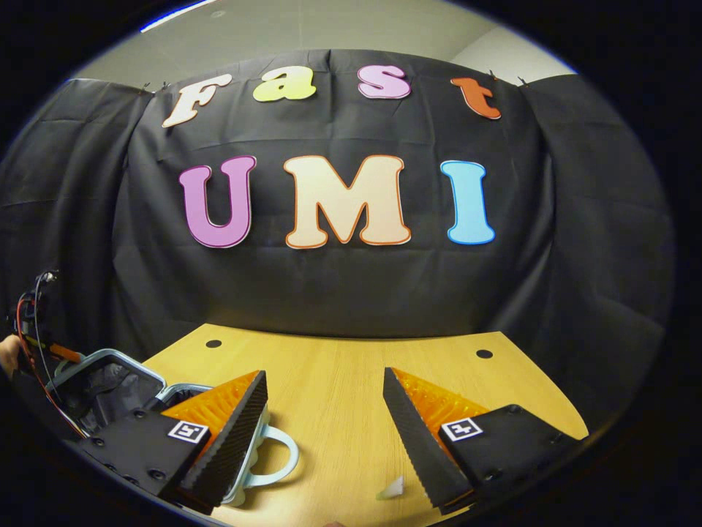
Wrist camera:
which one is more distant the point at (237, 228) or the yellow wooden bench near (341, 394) point at (237, 228)
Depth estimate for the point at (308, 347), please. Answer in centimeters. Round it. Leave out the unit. 66
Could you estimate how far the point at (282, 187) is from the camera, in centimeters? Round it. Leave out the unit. 62
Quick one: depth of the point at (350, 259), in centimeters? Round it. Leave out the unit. 67
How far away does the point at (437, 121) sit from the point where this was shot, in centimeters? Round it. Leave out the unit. 62
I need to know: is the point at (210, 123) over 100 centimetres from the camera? no
